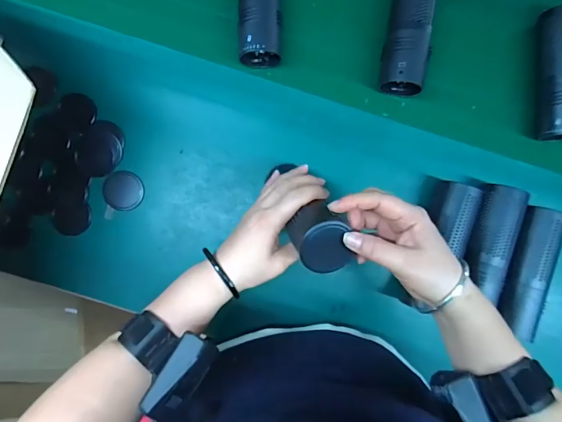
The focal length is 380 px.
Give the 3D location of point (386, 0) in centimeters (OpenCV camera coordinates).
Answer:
(14.2, -28.5, 51.6)

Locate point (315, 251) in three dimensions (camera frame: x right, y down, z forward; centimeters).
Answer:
(3.0, 3.6, 34.2)

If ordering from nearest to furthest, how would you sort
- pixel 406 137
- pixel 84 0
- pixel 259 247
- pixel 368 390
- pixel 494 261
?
pixel 368 390
pixel 259 247
pixel 494 261
pixel 406 137
pixel 84 0

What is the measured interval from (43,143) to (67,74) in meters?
0.095

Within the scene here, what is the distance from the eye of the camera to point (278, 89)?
527mm

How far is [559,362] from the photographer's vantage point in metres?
0.543

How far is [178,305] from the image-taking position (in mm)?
347

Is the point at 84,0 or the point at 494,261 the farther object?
the point at 84,0

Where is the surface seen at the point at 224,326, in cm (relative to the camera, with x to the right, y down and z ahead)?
(-7.6, 15.3, 50.1)

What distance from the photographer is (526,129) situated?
0.536m

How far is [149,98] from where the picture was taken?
1.609 feet

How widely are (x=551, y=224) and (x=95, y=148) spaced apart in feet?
1.910

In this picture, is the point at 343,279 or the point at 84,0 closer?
the point at 343,279

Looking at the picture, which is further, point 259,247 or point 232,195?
point 232,195

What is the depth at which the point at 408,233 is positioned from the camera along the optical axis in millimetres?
338

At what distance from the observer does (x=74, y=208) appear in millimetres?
489

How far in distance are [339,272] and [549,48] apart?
404mm

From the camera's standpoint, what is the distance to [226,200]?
503 mm

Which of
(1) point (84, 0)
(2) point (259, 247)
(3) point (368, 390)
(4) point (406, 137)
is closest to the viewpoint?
(3) point (368, 390)

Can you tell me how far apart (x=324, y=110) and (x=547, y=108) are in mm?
289

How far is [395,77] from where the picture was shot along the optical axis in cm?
48.1

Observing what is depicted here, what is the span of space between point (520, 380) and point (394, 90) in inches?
13.95

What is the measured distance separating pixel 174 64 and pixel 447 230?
1.324 feet
